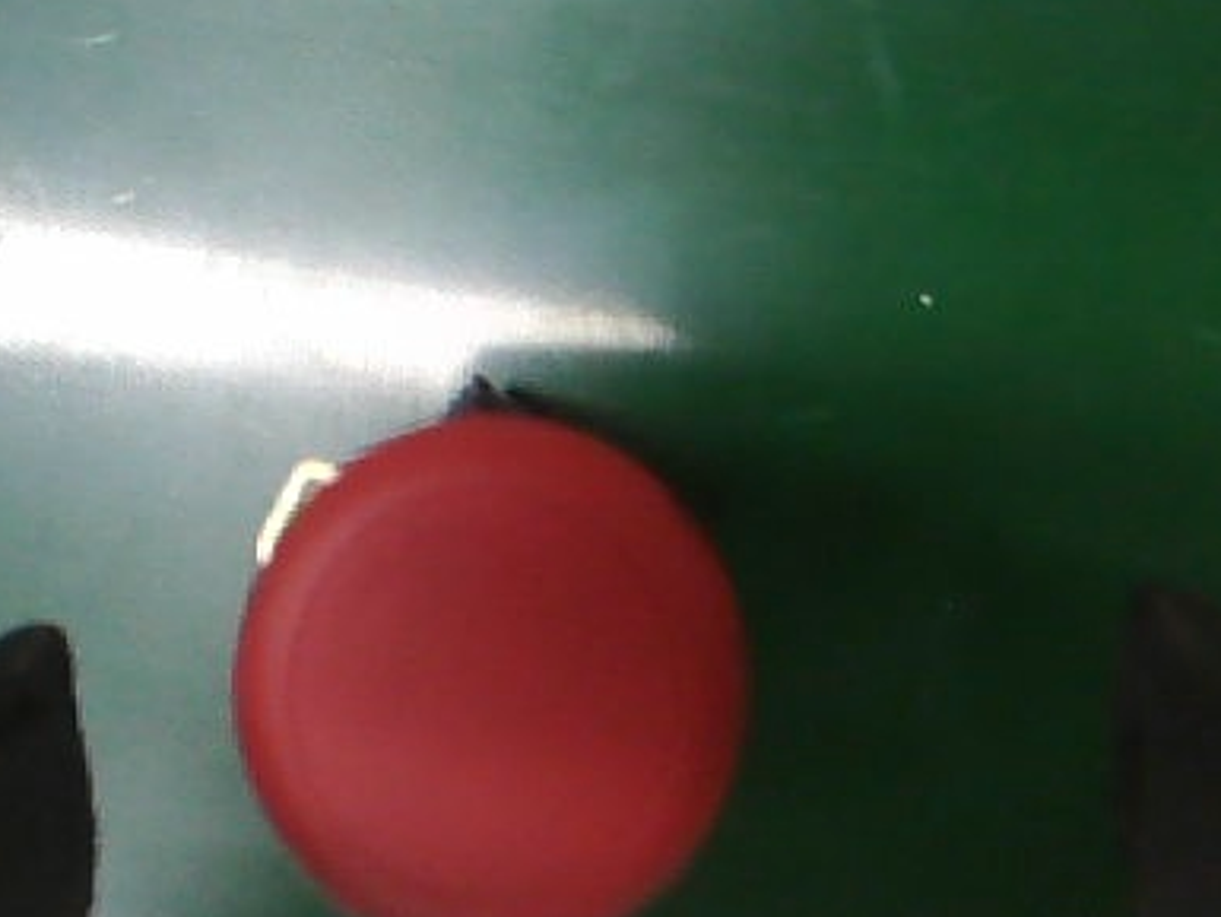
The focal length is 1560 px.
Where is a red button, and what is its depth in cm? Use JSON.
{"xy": [489, 671], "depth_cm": 12.8}
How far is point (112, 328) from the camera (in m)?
0.190
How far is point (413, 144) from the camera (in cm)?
19.2
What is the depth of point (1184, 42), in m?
0.191
